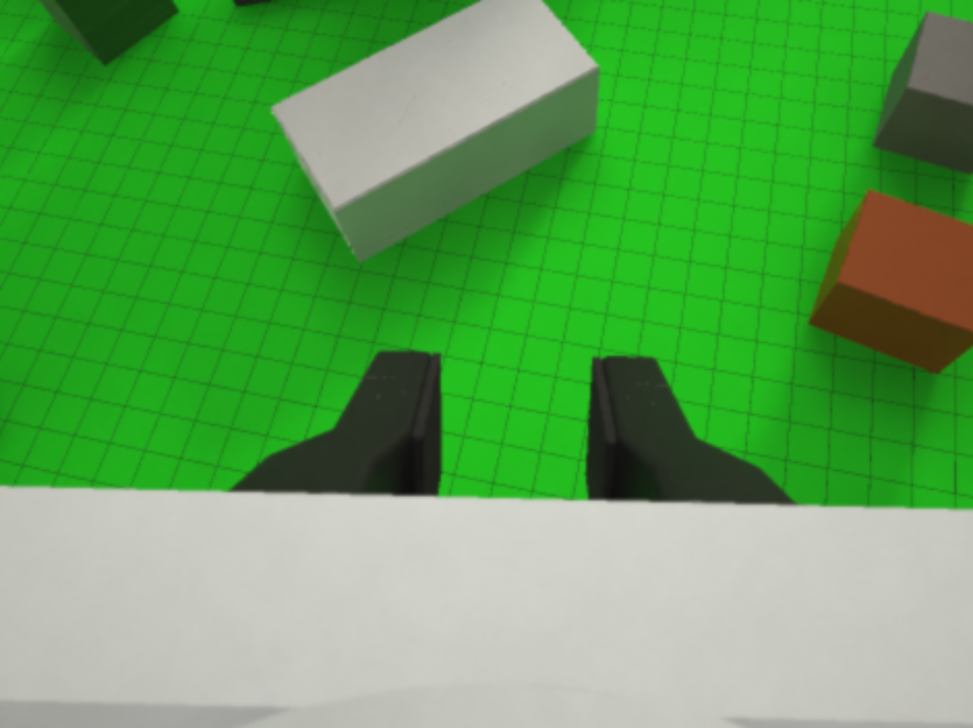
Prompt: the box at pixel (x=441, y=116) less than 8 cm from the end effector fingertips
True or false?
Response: false

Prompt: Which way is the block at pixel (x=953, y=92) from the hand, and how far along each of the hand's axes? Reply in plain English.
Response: 13.5 cm to the right, 2.8 cm up and 15.1 cm forward, relative to the hand.

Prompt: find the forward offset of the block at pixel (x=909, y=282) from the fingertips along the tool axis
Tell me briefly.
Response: Estimated 10.6 cm.

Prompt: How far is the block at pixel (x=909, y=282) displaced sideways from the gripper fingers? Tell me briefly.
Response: 11.0 cm to the right, more or less.

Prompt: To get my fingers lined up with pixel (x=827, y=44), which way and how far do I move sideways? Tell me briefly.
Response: 11.4 cm to the right.

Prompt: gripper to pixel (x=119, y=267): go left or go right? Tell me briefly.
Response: left

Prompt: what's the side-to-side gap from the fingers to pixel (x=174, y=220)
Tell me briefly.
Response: Looks like 12.1 cm to the left.

